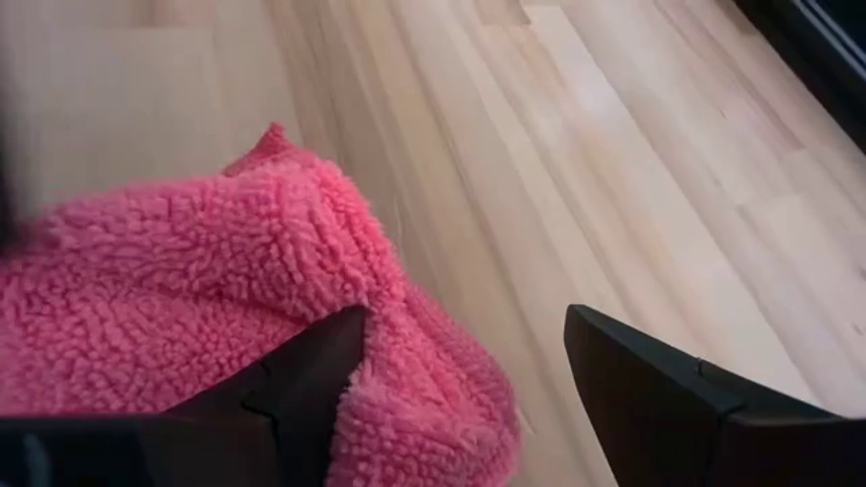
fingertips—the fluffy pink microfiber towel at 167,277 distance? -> 7.2 cm
